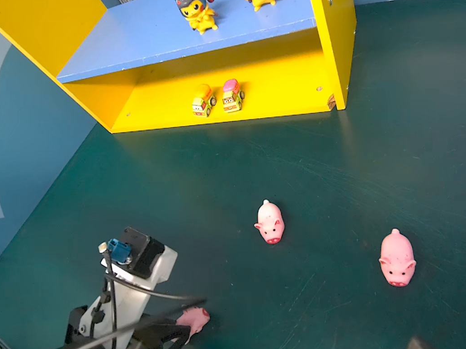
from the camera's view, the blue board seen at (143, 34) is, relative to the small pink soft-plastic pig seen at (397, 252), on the left.
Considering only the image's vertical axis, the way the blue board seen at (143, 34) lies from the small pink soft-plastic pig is up.
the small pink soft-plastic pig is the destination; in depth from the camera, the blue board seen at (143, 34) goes closer
